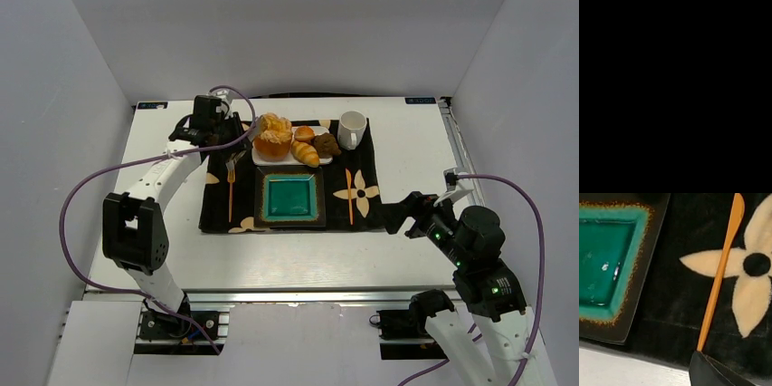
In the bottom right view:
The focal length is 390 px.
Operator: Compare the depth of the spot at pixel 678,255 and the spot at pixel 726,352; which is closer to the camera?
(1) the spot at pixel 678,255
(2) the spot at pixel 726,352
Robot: 2
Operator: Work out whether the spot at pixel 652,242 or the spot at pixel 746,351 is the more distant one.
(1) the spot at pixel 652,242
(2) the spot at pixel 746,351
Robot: 1
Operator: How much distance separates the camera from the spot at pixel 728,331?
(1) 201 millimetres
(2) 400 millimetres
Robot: 2
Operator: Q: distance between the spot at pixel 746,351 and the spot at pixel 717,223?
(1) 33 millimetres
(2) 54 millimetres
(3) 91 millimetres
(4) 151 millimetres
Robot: 4
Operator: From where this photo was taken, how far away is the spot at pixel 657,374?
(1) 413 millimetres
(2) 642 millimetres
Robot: 1
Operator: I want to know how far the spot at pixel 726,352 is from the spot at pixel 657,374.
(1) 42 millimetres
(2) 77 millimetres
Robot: 2
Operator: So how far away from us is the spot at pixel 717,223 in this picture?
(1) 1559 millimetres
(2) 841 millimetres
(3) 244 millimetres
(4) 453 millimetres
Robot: 4
